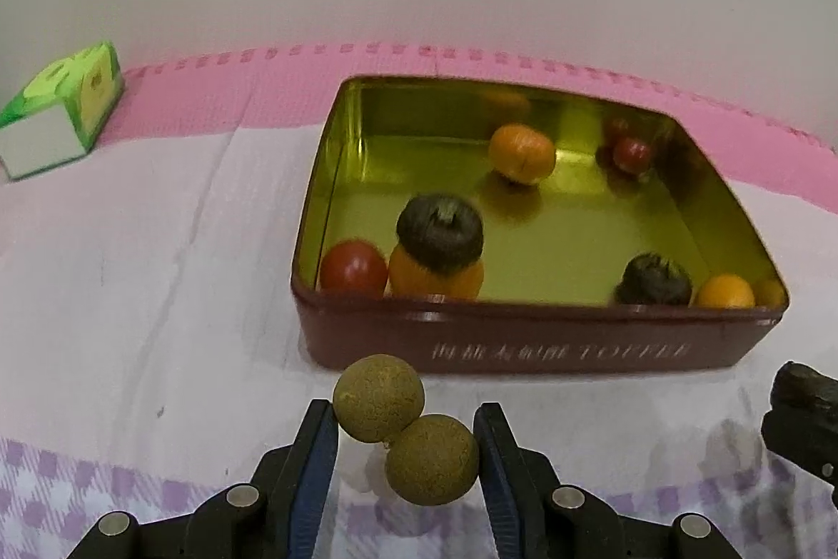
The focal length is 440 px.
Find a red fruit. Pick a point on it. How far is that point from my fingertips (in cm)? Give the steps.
Where the fingertips would meet: pixel (402, 415), depth ≈ 13.1 cm
Red fruit: pixel (351, 264), depth ≈ 18.5 cm
Forward = object depth - fingertip depth = 18.5 - 13.1 = 5.4 cm
Right of the fingertips ≈ -2.2 cm
Down from the fingertips ≈ -5.0 cm
Distance = sqrt(forward^2 + right^2 + down^2) = sqrt(5.4^2 + (-2.2)^2 + (-5.0)^2) = 7.7 cm
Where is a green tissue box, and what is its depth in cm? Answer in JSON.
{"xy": [53, 119], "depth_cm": 24.9}
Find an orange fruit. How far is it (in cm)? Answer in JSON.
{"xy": [522, 155], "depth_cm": 24.0}
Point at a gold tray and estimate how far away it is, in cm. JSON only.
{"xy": [562, 242], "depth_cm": 23.7}
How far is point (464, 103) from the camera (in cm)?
26.5
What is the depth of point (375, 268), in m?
0.188
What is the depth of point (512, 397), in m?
0.180
